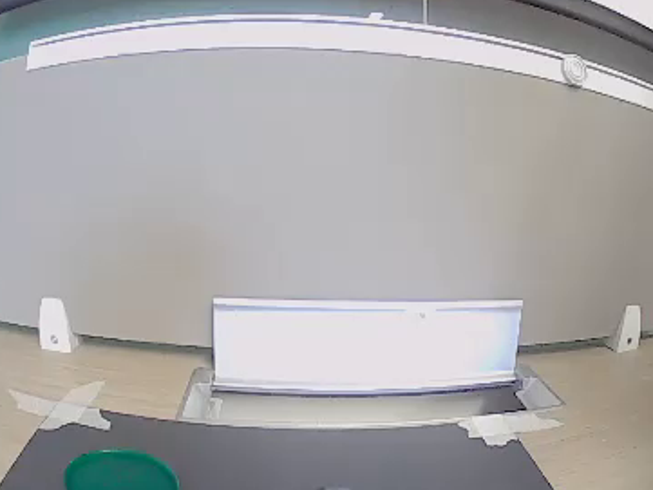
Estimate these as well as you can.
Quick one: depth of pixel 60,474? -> 268 millimetres
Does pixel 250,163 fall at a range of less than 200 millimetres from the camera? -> No
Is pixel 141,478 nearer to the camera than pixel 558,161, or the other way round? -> Pixel 141,478
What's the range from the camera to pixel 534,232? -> 498 millimetres
